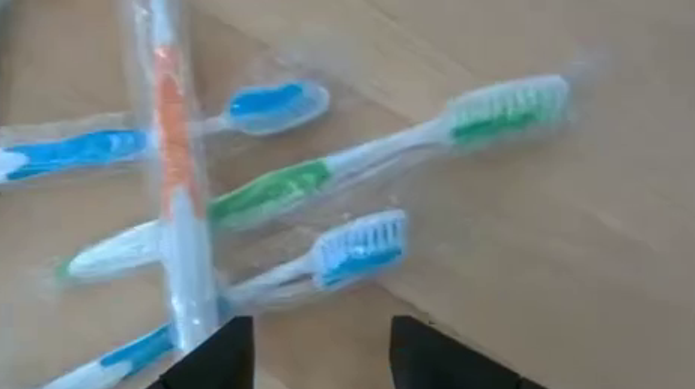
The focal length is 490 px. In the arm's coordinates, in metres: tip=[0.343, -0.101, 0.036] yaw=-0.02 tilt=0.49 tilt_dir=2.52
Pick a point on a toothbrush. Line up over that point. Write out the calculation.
Toothbrush: at (360, 248)
Going straight down, the gripper lands at: (376, 302)
Gap right in the picture ≈ -0.003 m
Gap up in the picture ≈ 0.017 m
Picture right, in the arm's axes = (cos(yaw), sin(yaw)) = (cos(-0.02), sin(-0.02)) = (1.000, -0.020)
Picture up, in the arm's axes = (-sin(yaw), cos(yaw)) = (0.020, 1.000)
Move = gap right * picture right + gap up * picture up = -0.003 * (1.000, -0.020) + 0.017 * (0.020, 1.000) = (-0.003, 0.017) m
New position = tip + move = (0.343, -0.101) + (-0.003, 0.017) = (0.340, -0.084) m
Length of the move = sqrt((-0.003)^2 + 0.017^2) = 0.017 m
Already lined up (within 0.02 m)? 0.017 < 0.02, so yes
